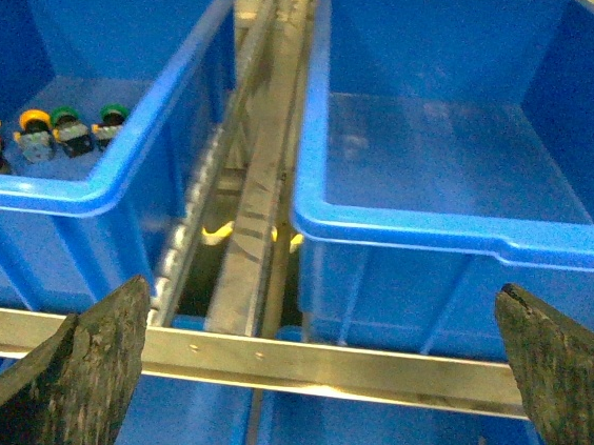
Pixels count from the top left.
L/R offset from the fingertips to the blue bin @ column 71, row 195 = 13.9 cm to the left
shift to point the fingers at the metal cross rail @ column 260, row 357 = 2.5 cm to the left; 21.7 cm down
tool tip to the box @ column 417, row 241 = 15.1 cm
the blue bin @ column 71, row 195 forward offset from fingertips along the gripper's pointing direction = 14.9 cm
forward reach from the fingertips to the metal cross rail @ column 260, row 357 = 15.9 cm
